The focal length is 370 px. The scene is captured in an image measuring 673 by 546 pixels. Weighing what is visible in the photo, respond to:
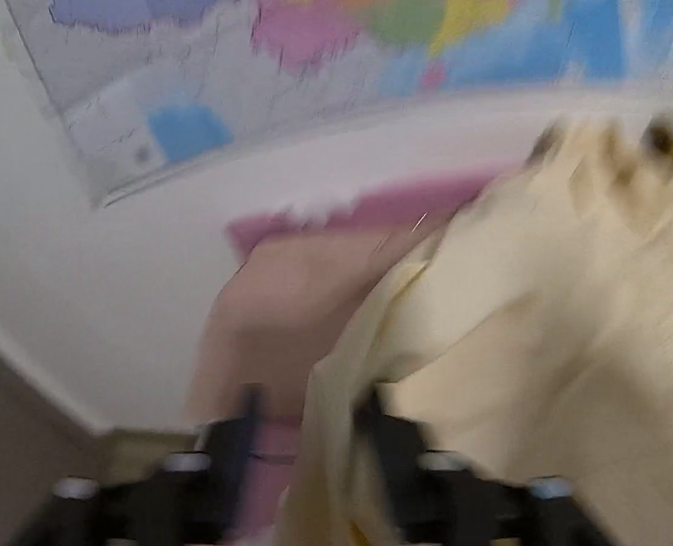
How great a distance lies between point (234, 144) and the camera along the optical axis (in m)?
0.472

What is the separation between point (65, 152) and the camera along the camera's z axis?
1.535ft

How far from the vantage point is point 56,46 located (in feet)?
1.093

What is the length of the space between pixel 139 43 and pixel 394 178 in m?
0.389

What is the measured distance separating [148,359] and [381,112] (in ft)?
2.805

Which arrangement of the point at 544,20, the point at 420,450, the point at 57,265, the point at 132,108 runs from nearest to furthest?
1. the point at 420,450
2. the point at 544,20
3. the point at 132,108
4. the point at 57,265

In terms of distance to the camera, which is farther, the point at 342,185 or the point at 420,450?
the point at 342,185

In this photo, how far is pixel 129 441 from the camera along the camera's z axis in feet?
3.671

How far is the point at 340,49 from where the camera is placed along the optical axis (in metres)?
0.373

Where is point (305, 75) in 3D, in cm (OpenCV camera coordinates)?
(-3.3, -23.7, 39.9)

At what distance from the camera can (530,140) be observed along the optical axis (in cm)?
42.6

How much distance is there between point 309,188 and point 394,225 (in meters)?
0.154

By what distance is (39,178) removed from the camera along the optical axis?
0.500 metres

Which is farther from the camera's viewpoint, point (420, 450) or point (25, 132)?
point (25, 132)

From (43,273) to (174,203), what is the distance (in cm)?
48.8

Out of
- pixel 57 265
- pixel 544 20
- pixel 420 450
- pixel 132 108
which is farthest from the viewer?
pixel 57 265

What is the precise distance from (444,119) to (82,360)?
1.195 m

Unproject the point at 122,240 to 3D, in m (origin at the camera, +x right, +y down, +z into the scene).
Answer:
(-0.400, -0.066, 0.612)

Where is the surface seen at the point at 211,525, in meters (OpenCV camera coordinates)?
(-0.025, 0.051, 0.060)

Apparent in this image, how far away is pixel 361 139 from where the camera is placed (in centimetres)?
46.1

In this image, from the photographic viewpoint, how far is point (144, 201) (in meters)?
0.546

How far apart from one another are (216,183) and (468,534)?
1.781 ft

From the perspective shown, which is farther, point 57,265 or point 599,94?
point 57,265
